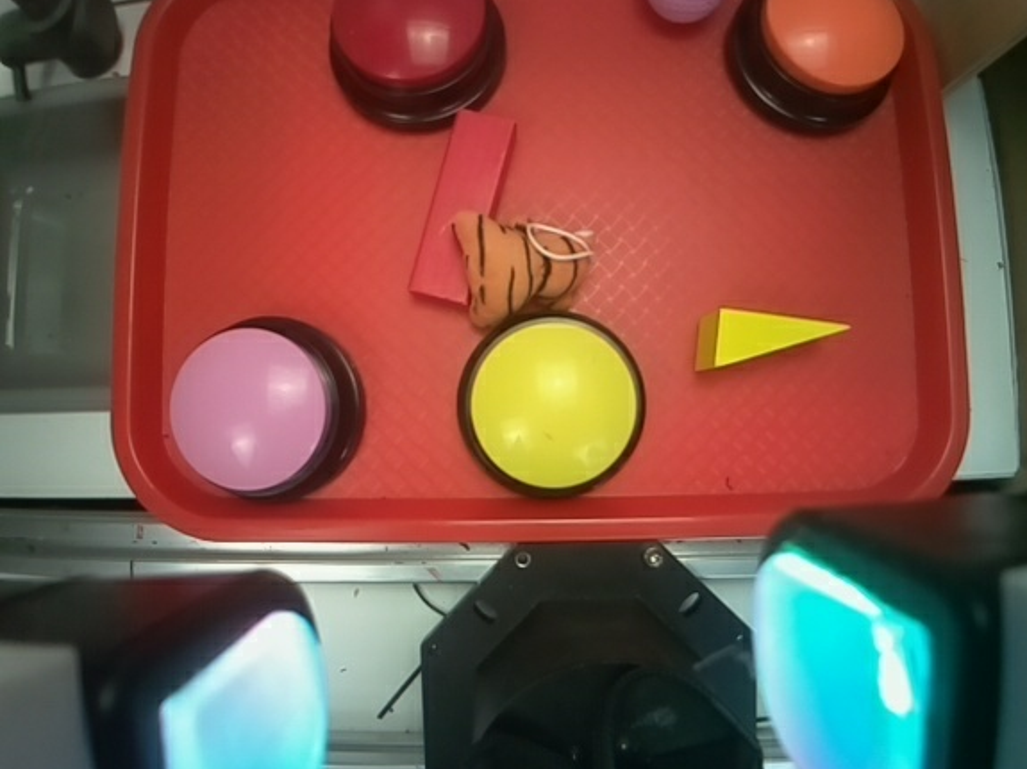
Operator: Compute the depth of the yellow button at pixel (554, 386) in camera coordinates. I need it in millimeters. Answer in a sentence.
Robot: From the lens, the yellow button at pixel (554, 386) is about 250 mm away.
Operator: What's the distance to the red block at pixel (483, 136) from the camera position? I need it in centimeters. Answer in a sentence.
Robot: The z-distance from the camera to the red block at pixel (483, 136) is 27.8 cm.
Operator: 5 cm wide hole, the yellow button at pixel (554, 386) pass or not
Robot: no
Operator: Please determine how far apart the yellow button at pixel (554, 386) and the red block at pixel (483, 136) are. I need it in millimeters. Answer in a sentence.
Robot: The yellow button at pixel (554, 386) and the red block at pixel (483, 136) sit about 127 mm from each other.
